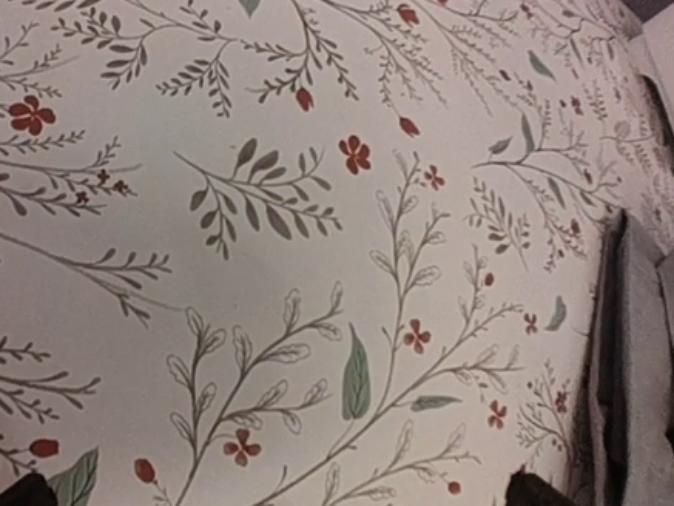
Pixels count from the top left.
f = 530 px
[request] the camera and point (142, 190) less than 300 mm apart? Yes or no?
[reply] yes
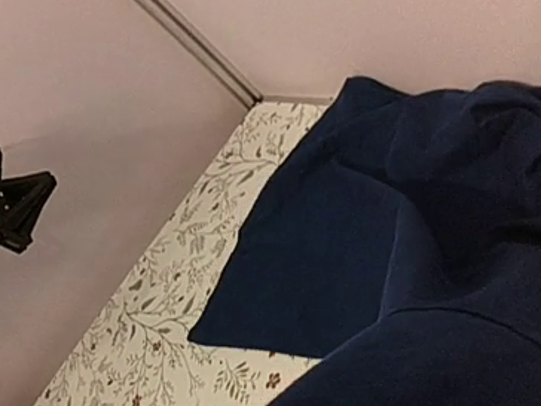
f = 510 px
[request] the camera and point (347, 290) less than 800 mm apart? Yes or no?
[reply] yes
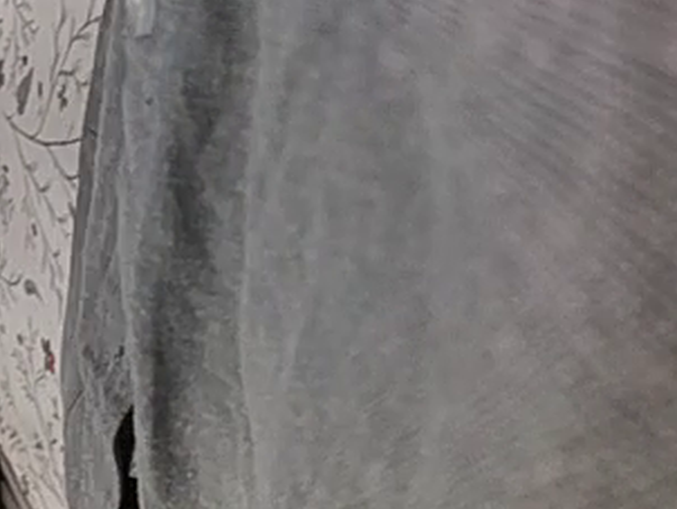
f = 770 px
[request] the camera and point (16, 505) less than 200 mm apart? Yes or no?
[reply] no
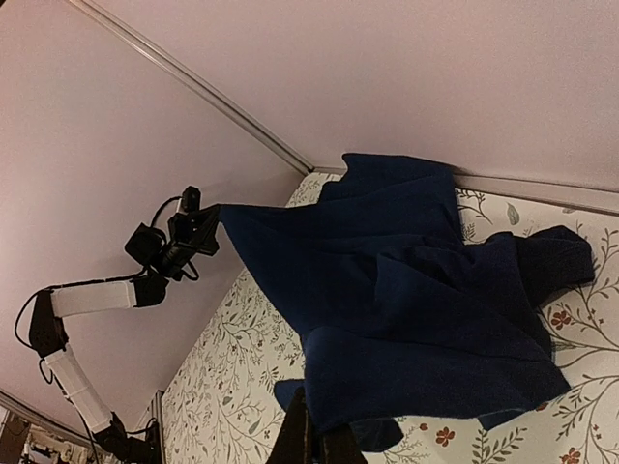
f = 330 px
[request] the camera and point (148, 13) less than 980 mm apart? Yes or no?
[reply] yes
